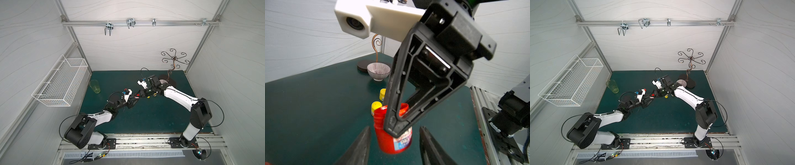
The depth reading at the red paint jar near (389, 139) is 3.3 in.
